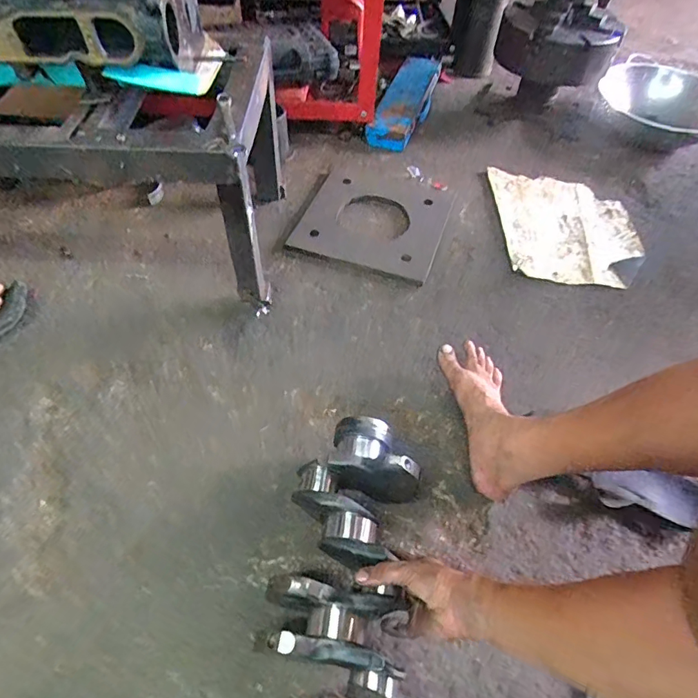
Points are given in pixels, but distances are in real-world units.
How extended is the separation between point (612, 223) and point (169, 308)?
40.79 inches

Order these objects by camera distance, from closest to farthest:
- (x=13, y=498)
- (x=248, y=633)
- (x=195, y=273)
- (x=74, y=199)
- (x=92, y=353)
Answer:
(x=248, y=633) → (x=13, y=498) → (x=92, y=353) → (x=195, y=273) → (x=74, y=199)

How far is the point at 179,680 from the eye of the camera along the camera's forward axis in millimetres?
545

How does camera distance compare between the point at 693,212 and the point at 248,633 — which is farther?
the point at 693,212

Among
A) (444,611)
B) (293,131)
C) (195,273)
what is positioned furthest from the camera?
(293,131)

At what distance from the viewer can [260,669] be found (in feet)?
1.807

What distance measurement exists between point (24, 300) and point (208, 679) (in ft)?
2.211

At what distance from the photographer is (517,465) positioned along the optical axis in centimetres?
63.1

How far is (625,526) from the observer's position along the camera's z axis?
674 millimetres

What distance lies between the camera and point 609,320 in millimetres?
916

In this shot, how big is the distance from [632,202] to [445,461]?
93.6cm

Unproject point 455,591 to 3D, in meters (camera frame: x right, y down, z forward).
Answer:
(0.109, 0.249, 0.477)

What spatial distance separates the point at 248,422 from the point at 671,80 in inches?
64.94

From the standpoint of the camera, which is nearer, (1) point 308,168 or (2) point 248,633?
(2) point 248,633

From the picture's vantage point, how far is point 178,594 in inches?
23.65

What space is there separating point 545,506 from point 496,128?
1.049 metres

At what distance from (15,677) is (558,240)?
1198mm

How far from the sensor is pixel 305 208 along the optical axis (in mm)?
1073

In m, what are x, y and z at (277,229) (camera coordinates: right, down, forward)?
(-0.151, -0.254, 0.988)

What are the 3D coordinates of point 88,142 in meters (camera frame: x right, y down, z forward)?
(-0.345, -0.272, 0.615)

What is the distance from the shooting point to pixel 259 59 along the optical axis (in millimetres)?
799

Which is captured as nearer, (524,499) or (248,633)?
(248,633)

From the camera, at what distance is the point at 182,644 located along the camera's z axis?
1.864 feet
